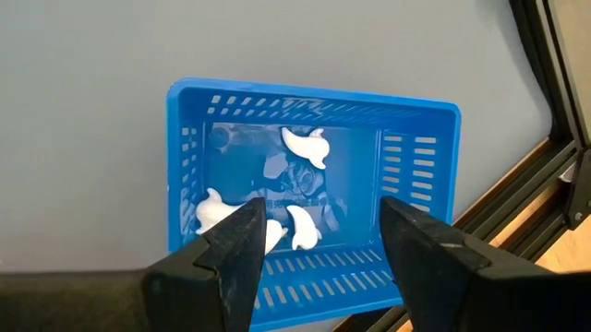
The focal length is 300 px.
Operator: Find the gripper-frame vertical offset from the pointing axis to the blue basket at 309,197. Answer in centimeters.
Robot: down 3.7 centimeters
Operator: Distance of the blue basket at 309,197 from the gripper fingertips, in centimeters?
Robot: 9.4 centimeters
